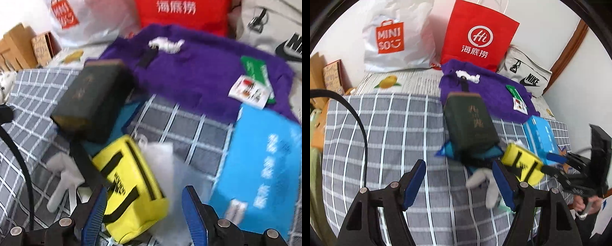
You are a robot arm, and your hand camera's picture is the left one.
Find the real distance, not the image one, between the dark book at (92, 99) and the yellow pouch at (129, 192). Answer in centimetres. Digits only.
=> 12.9
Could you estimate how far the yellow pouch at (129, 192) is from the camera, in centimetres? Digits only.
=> 14.4
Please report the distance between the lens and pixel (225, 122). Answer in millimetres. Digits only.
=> 235
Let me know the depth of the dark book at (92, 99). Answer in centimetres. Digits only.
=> 21.4
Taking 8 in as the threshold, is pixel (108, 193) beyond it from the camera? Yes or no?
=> No.
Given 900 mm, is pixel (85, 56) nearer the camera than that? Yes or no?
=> Yes.
